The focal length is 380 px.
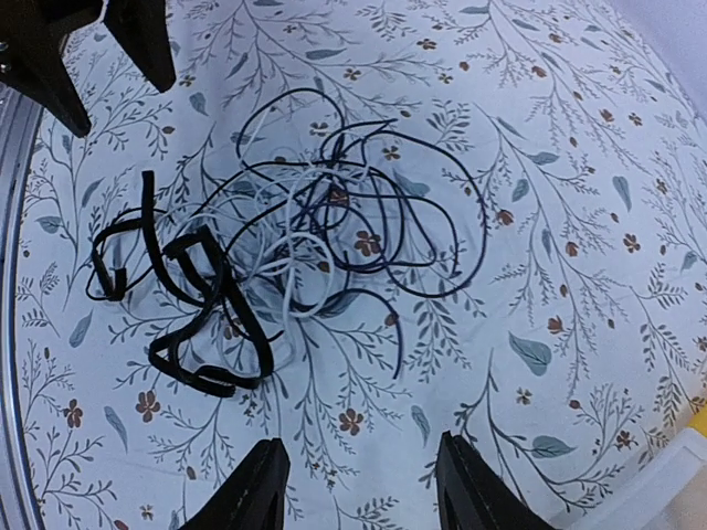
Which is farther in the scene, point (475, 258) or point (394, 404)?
point (475, 258)

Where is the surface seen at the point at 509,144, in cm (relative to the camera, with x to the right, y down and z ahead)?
(11.5, -8.8, 25.5)

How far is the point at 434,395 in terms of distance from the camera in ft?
0.653

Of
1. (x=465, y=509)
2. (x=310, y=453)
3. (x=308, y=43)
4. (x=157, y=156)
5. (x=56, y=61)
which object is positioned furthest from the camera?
(x=308, y=43)

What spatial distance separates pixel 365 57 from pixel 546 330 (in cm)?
24.9

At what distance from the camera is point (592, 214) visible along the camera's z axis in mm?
238

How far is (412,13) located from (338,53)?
9.7 cm

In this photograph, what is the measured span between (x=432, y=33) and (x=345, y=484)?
14.05 inches

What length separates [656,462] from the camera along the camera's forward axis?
178 millimetres

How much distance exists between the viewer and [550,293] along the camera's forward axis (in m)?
0.219

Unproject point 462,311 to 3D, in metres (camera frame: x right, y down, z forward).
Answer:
(0.063, 0.029, 0.215)

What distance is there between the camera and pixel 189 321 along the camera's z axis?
21.0cm

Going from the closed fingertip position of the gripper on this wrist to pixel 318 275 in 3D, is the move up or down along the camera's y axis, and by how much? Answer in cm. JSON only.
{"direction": "up", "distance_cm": 4.5}

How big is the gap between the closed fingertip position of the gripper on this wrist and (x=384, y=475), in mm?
113

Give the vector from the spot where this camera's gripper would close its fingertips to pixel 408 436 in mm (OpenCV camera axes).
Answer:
(28, 44, 98)

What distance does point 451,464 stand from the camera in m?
0.085

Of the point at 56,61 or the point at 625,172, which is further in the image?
the point at 625,172

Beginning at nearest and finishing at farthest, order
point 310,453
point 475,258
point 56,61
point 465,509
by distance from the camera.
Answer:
point 465,509 → point 56,61 → point 310,453 → point 475,258

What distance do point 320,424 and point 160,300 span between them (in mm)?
123

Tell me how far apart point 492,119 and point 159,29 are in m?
0.233

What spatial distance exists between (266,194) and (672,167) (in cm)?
35.7

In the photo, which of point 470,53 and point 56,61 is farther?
point 470,53

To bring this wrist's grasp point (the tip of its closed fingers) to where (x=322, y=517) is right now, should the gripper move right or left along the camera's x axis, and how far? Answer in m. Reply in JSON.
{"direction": "left", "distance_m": 0.020}

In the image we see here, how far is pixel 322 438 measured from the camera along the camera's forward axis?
0.626 feet

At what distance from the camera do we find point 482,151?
0.252m

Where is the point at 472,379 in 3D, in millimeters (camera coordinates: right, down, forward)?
(67, 67, 202)

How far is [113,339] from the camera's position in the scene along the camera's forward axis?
0.205 metres
